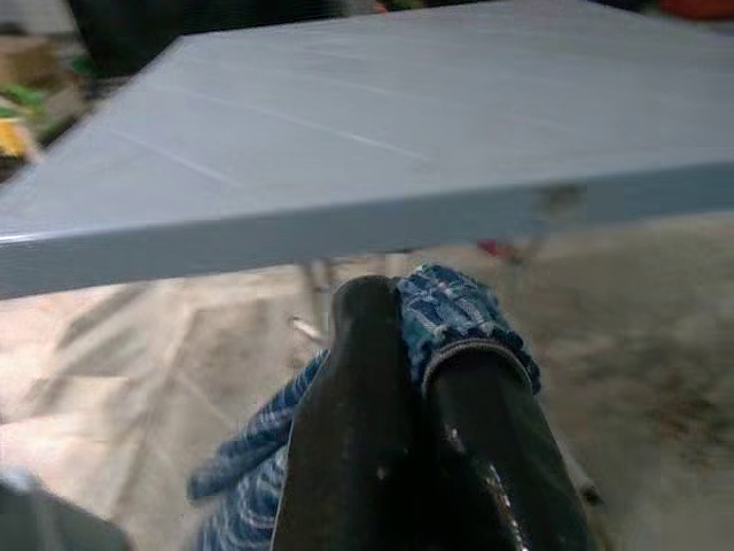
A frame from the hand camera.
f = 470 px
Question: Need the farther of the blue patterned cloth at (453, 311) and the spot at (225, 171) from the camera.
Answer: The spot at (225, 171), it's more distant.

